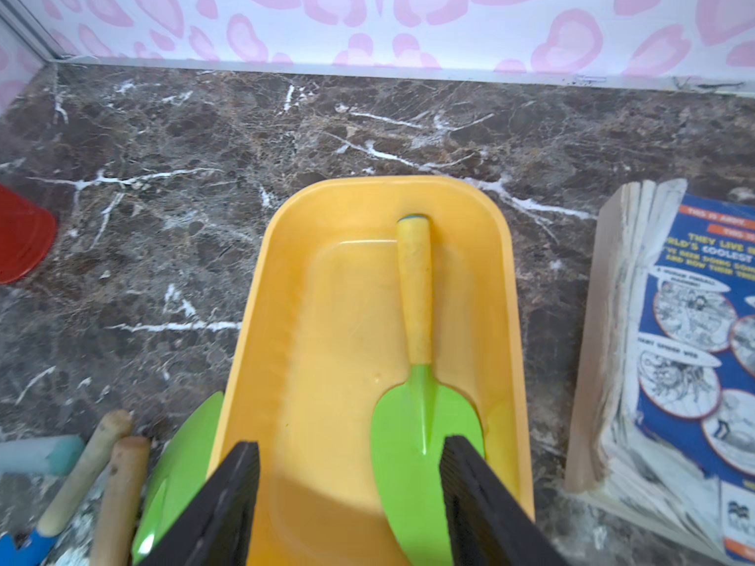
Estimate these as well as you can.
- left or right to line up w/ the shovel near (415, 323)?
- Should be right.
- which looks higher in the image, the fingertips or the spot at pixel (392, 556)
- In the image, the fingertips appear higher than the spot at pixel (392, 556).
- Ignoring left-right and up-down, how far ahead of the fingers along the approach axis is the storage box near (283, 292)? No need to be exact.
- I'd say 16 centimeters.
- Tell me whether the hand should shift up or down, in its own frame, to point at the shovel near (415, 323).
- In the gripper's own frame, pointing straight at the shovel near (415, 323) requires the gripper to move down.
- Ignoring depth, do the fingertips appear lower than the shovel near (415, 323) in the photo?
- Yes.
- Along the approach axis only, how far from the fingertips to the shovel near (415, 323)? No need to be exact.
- Approx. 13 centimeters.
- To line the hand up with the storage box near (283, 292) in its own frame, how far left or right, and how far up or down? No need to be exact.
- You'd move 5 centimeters to the left and 4 centimeters down.
